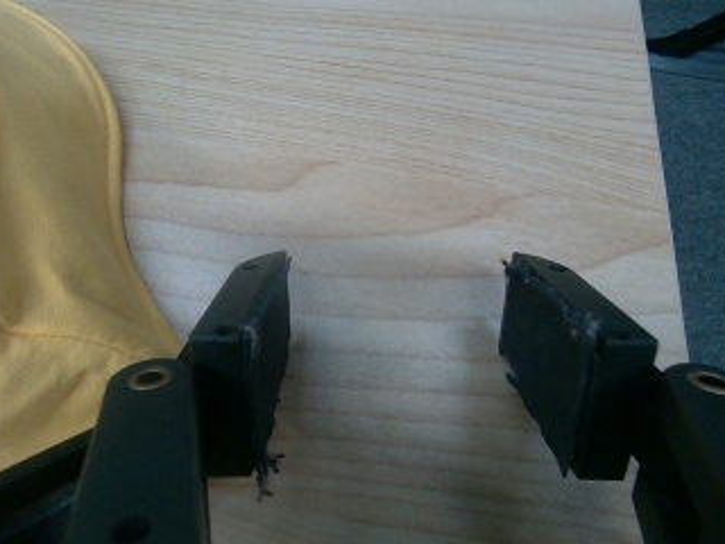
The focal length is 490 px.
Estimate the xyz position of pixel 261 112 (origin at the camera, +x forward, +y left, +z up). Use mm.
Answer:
(150, 31, 49)

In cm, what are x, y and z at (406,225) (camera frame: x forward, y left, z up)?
(13.0, -1.1, 1.2)

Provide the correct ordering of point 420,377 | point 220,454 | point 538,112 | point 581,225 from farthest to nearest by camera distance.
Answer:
point 538,112 > point 581,225 > point 420,377 > point 220,454

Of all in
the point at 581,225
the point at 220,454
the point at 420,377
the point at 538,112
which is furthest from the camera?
the point at 538,112

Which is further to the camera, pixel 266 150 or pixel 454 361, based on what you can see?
pixel 266 150

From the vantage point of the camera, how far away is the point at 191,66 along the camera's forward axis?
0.16 m

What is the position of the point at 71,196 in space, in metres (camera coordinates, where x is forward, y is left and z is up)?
(0.099, 0.060, 0.016)

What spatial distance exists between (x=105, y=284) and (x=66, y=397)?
26 mm

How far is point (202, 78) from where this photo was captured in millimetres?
158

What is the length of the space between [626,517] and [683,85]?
121.7cm

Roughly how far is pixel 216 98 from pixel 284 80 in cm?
2.2

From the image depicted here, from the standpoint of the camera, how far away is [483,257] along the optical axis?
12.5 centimetres

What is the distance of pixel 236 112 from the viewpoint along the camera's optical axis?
15.0 cm

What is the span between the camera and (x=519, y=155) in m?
0.14

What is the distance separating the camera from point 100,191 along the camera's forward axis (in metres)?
0.12

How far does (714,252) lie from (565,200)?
2.888 ft

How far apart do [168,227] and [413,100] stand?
0.272 ft

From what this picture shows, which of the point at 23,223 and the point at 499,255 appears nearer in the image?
the point at 23,223

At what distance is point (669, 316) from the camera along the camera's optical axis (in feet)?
0.36

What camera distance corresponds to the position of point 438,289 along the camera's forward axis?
0.394 ft

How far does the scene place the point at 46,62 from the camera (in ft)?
0.43

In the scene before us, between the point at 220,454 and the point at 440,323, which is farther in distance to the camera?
the point at 440,323

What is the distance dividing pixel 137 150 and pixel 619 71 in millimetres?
154
